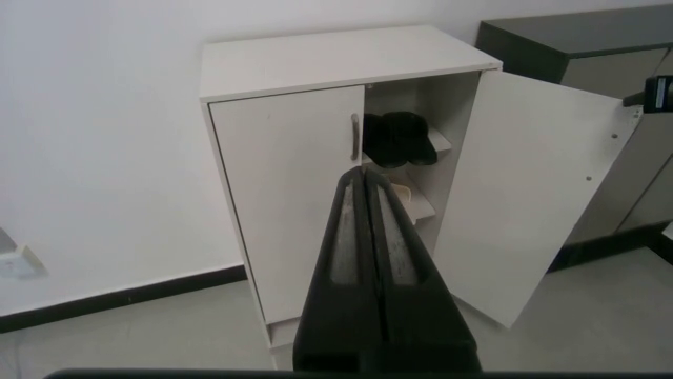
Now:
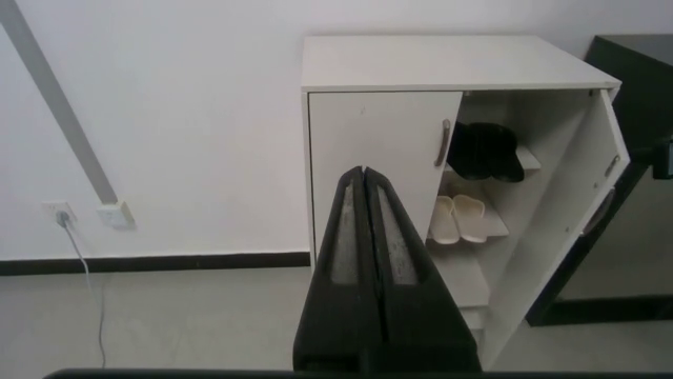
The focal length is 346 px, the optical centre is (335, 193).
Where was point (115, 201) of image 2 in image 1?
[13, 248]
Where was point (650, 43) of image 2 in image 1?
[524, 25]
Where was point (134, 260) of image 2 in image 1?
[51, 309]
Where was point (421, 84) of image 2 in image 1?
[322, 82]
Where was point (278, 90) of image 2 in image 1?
[184, 102]
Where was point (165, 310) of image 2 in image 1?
[98, 355]
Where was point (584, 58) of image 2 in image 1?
[473, 42]
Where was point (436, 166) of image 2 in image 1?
[353, 160]
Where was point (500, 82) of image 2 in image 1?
[397, 72]
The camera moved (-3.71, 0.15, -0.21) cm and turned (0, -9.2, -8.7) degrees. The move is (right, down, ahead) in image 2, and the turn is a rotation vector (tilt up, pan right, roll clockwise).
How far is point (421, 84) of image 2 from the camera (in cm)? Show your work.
Same point in image 1: (322, 82)
Lens distortion: small
With the camera's turn undone = (322, 82) rotated by (0, 9.2, 8.7) degrees = (395, 84)
Disparity in x = 395 - 421 = -26 px
Pixels from centre = 395 - 335 = 60 px
Depth = (focal length * move right - pixels from centre * move ahead) / disparity = (346 * (-3.71) - 60 * (-0.21)) / (-26) = (-1283.66 - (-12.6)) / (-26) = -1271.06 / (-26) = 48.9 cm
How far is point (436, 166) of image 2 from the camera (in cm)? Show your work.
Same point in image 1: (353, 160)
Lens distortion: small
With the camera's turn undone = (353, 160) rotated by (0, 9.2, 8.7) degrees = (414, 167)
Disparity in x = 414 - 436 = -22 px
Pixels from centre = 414 - 335 = 79 px
Depth = (focal length * move right - pixels from centre * move ahead) / disparity = (346 * (-3.71) - 79 * (-0.21)) / (-22) = (-1283.66 - (-16.59)) / (-22) = -1267.07 / (-22) = 57.6 cm
